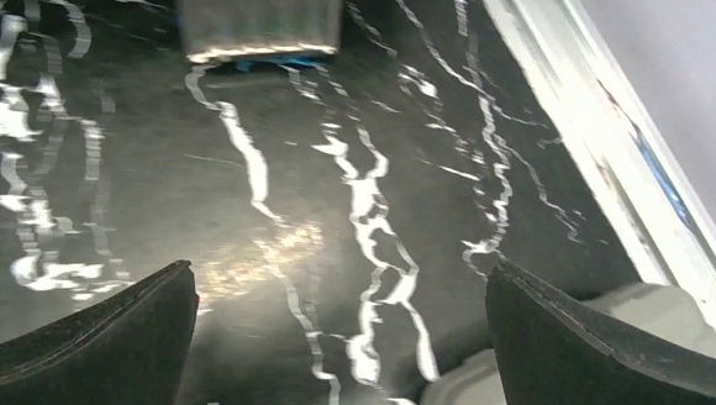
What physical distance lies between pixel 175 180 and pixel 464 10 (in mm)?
172

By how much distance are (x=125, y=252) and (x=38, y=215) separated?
38 mm

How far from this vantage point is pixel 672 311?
0.21 metres

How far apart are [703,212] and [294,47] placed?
243mm

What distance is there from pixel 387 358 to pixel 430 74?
140 millimetres

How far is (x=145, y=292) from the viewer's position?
11.6cm

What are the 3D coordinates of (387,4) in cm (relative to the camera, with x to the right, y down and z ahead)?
(1.5, -10.2, 27.5)

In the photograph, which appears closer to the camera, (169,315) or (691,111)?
(169,315)

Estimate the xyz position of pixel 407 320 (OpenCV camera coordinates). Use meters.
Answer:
(0.022, 0.053, 0.239)

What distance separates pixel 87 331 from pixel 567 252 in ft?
0.74

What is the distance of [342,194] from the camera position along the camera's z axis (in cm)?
24.7

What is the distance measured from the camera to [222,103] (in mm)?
245

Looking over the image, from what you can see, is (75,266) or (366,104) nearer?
(75,266)

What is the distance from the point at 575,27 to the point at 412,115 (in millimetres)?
124

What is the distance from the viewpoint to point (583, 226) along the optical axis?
269 mm

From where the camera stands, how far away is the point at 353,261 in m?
0.24

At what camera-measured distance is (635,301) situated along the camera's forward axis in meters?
0.22

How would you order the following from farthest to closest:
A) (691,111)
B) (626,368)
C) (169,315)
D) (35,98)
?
(691,111), (35,98), (169,315), (626,368)

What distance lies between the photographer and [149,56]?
0.24 metres

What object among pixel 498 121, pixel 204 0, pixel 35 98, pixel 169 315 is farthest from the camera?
pixel 498 121

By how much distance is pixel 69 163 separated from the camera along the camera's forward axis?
0.736ft

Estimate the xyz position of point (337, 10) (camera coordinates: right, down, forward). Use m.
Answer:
(-0.009, -0.083, 0.231)

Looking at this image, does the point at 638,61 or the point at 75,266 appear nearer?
the point at 75,266
